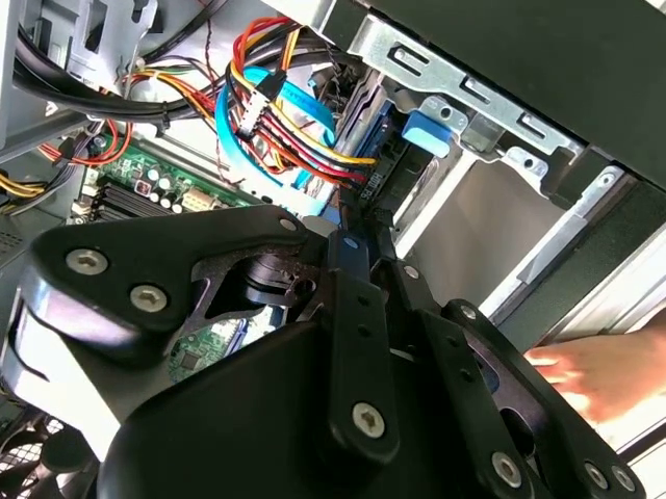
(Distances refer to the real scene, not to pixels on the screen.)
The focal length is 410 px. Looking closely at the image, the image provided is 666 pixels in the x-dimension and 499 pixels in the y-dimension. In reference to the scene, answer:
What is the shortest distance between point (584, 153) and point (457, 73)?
0.169 ft

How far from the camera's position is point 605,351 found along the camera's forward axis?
0.374 meters

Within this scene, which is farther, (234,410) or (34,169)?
(34,169)

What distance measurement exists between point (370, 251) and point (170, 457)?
0.313ft

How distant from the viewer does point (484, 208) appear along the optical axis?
0.246 metres

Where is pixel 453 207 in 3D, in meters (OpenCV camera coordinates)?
(0.086, -0.028, 0.291)

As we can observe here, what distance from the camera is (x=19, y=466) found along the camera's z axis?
318 mm

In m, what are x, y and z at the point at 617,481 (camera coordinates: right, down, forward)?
(0.056, 0.046, 0.080)

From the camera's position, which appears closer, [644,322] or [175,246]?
[175,246]

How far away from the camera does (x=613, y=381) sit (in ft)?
1.179

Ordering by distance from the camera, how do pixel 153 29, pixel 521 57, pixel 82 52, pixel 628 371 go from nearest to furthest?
pixel 521 57 → pixel 82 52 → pixel 153 29 → pixel 628 371

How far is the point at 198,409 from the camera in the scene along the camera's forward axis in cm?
6.1

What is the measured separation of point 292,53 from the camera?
213 millimetres

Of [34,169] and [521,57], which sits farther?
[34,169]

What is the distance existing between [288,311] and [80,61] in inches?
8.43

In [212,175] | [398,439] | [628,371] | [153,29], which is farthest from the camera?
[628,371]

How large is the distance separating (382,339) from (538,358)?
1.196 feet

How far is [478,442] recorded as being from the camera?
69 mm

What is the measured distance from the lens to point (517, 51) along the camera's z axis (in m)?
0.117

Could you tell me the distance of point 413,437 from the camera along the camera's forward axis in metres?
0.073

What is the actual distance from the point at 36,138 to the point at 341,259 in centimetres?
21.4

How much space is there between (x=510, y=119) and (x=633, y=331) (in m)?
0.361

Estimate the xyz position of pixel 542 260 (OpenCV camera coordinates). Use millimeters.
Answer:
(80, 5, 155)
